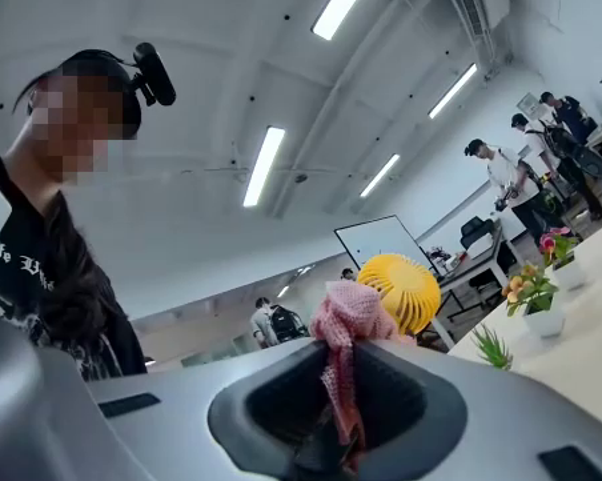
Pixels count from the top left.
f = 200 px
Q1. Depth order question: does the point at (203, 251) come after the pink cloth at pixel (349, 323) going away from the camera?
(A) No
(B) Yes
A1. (B)

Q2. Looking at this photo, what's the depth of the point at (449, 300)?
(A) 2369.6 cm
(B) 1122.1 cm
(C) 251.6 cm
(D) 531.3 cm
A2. (C)

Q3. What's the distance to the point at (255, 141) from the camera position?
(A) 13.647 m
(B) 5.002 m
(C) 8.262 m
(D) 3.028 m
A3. (D)

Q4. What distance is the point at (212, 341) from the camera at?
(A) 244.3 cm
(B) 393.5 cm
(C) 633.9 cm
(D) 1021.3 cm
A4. (B)

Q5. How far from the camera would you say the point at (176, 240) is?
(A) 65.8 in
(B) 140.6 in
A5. (B)

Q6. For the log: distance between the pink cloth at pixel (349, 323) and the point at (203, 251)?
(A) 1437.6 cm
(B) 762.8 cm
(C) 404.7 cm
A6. (C)

